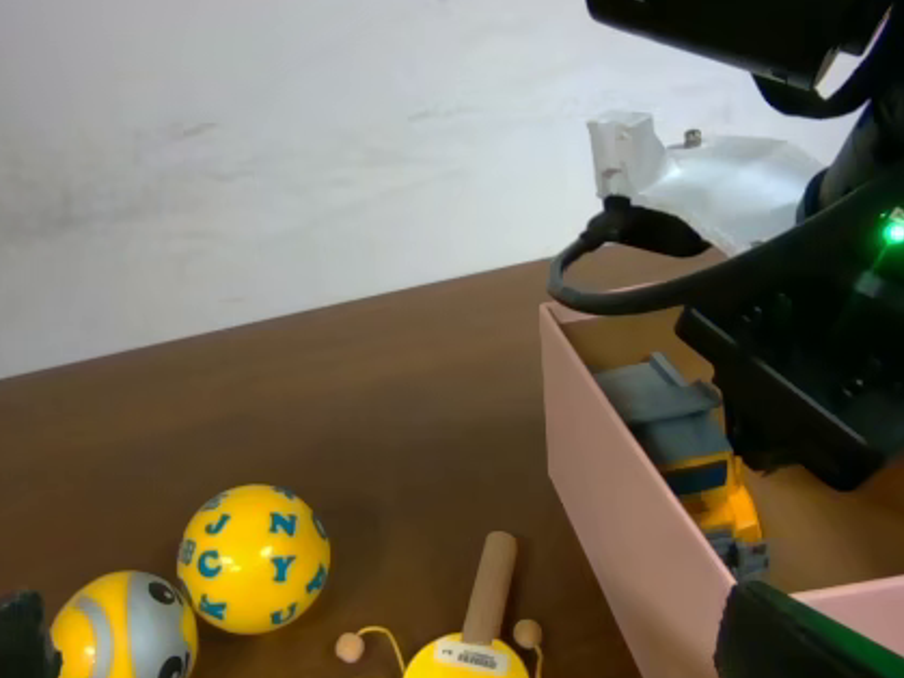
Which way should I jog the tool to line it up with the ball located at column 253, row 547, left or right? left
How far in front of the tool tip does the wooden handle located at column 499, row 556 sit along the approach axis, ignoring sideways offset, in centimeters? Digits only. 17.5
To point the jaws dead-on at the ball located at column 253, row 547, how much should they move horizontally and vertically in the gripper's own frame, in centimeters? left: 5.6 / down: 11.4
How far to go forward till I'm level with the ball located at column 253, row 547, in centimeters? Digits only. 15.1
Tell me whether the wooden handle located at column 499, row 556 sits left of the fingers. No
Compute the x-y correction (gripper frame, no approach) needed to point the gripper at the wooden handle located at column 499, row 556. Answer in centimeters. right: 4.8 / down: 13.8
